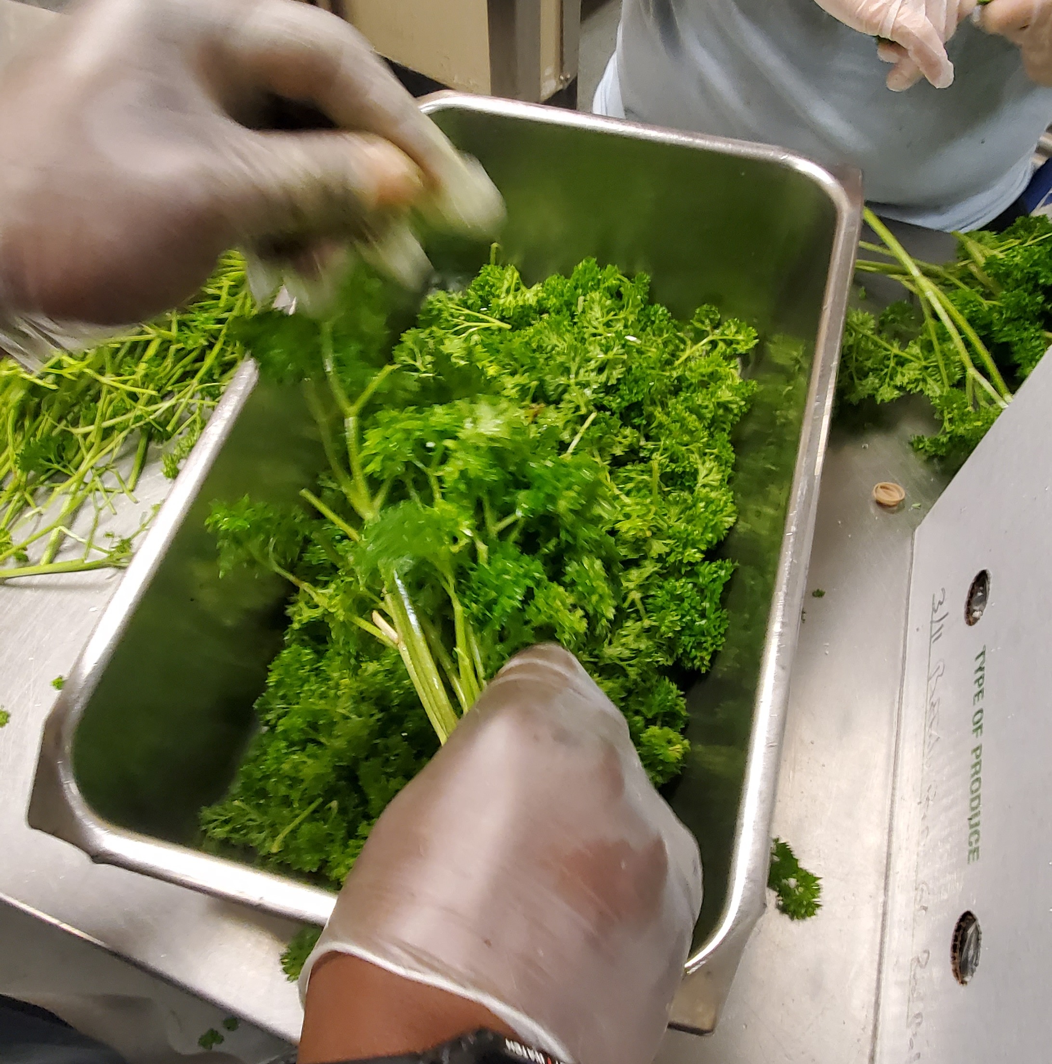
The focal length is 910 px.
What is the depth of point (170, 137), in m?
0.308
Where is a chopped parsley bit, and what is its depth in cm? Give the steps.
Position in the image: (793, 883)
Opposite edges: (773, 840), (808, 918)
Span in pixels = √((808 − 773)² + (918 − 840)²) = 85 px
Physical span ≈ 4.2 cm
Distance = focal length × physical span ÷ span in pixels = 910 × 4.2 ÷ 85 = 45.0 cm
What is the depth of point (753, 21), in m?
0.582
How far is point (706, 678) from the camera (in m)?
0.487
